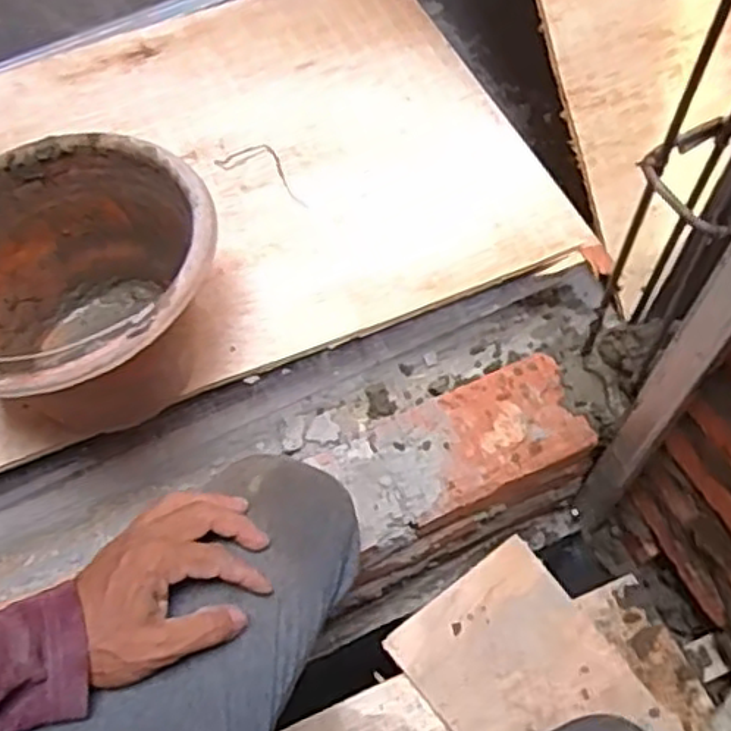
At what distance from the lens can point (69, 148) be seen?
0.69 m

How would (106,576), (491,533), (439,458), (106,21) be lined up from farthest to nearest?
1. (106,21)
2. (491,533)
3. (439,458)
4. (106,576)

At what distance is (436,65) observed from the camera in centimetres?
96.2

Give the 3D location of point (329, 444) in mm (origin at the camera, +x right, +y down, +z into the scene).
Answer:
(-36, 79, 826)

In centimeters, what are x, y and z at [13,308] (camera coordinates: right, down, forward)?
(-31.8, -5.1, 74.3)

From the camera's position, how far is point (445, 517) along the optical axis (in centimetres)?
72.6

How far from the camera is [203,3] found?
40.29 inches

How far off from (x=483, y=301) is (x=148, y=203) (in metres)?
0.33

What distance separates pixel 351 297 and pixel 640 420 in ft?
0.96

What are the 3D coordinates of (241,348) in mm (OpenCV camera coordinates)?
(-119, -16, 789)

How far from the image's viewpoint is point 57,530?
0.77 m

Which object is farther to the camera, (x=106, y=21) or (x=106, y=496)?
(x=106, y=21)

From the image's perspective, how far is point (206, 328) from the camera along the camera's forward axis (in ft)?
2.61

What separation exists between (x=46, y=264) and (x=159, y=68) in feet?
1.04

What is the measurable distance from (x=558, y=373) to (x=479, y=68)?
0.51 metres

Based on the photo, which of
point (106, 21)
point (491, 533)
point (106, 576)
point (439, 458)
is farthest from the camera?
point (106, 21)

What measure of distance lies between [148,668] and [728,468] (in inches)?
17.87

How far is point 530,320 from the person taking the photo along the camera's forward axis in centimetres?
90.2

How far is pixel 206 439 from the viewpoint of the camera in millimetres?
801

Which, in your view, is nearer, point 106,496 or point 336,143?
point 106,496

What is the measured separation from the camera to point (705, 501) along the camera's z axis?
703 mm

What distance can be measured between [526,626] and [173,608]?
0.41 metres

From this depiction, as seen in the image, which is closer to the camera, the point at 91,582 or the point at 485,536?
the point at 91,582
